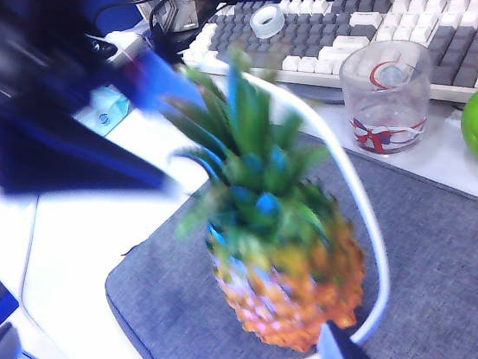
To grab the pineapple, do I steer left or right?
right
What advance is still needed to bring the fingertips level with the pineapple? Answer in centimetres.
10.9 cm
